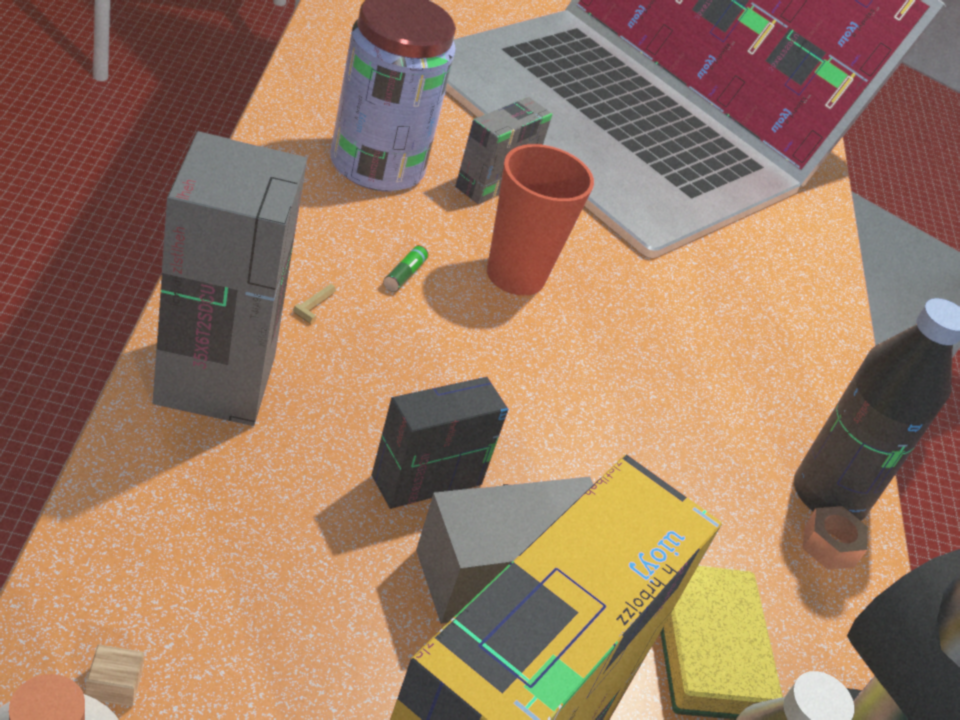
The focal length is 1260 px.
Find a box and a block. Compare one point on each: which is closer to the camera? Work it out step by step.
Box: at (496, 144), depth ≈ 104.8 cm
Block: at (115, 675), depth ≈ 68.1 cm
Depths: 68.1 < 104.8
Closer to the camera: block
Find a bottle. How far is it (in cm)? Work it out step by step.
Pixel: (882, 414)
Edges: (849, 384), (923, 434)
Span in the image = sqrt((923 - 849)^2 + (434 - 384)^2) = 89 px
Actual span ≈ 5.8 cm
Depth = focal length * actual span / span in the image = 1260 * 5.8 / 89 = 82.1 cm
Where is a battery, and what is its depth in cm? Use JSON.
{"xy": [405, 268], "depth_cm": 98.7}
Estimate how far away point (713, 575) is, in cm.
82.1
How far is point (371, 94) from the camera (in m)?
1.006
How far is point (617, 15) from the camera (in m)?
1.325
